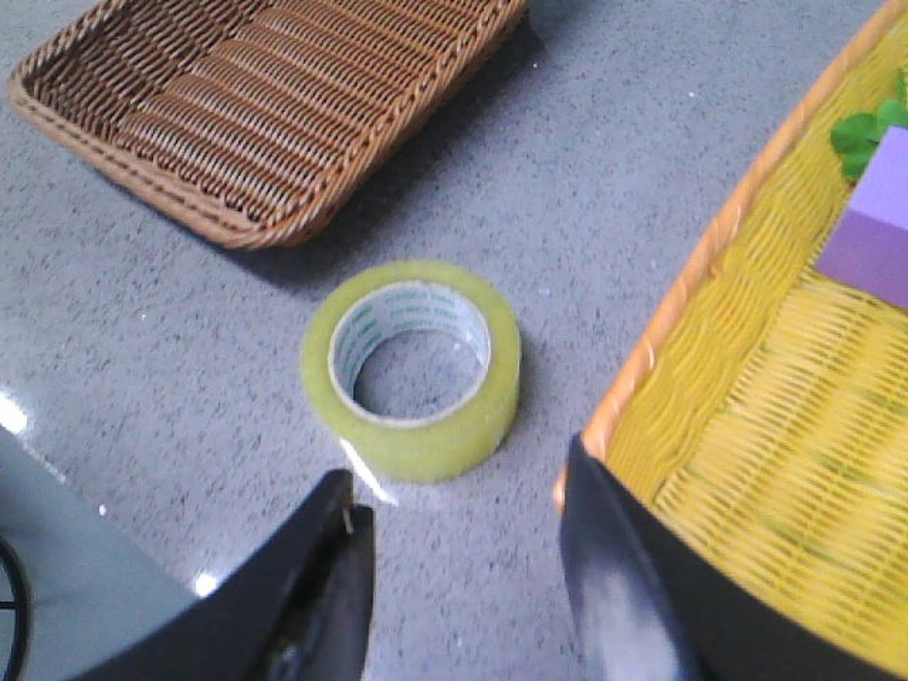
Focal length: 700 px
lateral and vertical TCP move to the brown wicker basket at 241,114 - 5.9 in to the left, 1.4 in up
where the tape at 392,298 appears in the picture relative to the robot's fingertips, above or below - above
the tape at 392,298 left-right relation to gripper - left
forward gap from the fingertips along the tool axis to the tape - 10.1 in
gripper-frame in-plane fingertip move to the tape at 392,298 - 1.4 in to the left, 1.9 in down
